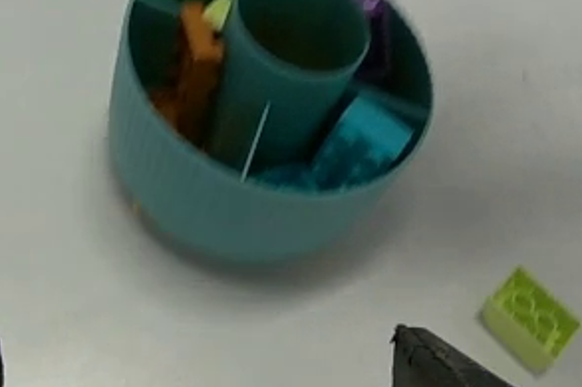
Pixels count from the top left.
Between the lime green brick at pixel (525, 316) and the central cup, the tinier object in reality is the lime green brick.
Vertical direction in the photo, the lime green brick at pixel (525, 316) to the central cup: up.
The horizontal direction the central cup must move in the image to reach the lime green brick at pixel (525, 316) is right.
